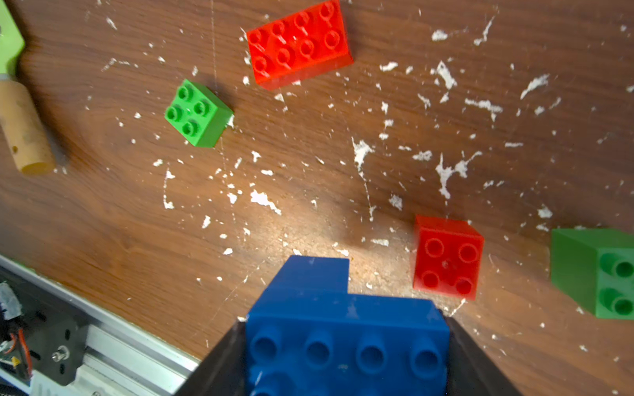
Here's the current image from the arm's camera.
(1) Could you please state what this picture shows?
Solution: The picture shows toy building bricks on a worn brown wood-look surface, viewed from above, with a blue brick in the foreground.
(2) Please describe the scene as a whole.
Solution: Several studded toy bricks are spread over a brown surface marked with many pale chips and scratches. A blue brick occupies the foreground between dark gripper parts, and an object with a tan handle lies near the left edge. A metal rail and some wiring appear in the lower left corner.
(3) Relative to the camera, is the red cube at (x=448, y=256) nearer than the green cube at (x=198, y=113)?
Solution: yes
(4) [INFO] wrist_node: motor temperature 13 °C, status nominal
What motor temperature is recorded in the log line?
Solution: 13 °C
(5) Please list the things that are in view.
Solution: Red, green and blue toy bricks, a tan-handled object, a metal rail, wiring, dark gripper parts
